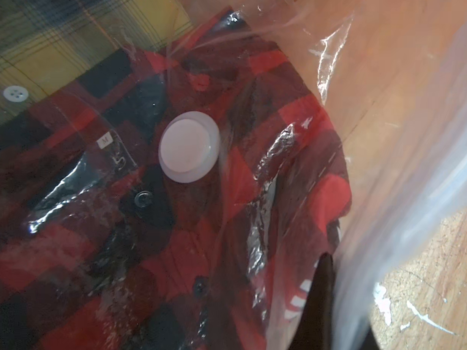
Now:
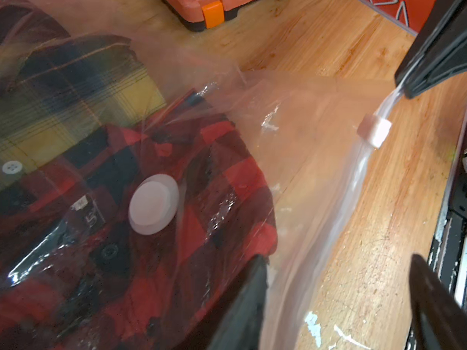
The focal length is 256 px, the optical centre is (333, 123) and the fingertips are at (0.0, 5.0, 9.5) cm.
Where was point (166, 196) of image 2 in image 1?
[205, 138]
